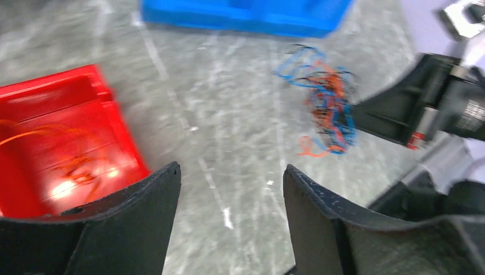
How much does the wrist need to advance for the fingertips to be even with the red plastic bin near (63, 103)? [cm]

11 cm

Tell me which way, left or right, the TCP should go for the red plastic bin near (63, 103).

Left

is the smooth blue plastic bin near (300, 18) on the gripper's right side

Yes

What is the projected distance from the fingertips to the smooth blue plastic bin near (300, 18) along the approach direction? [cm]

30 cm

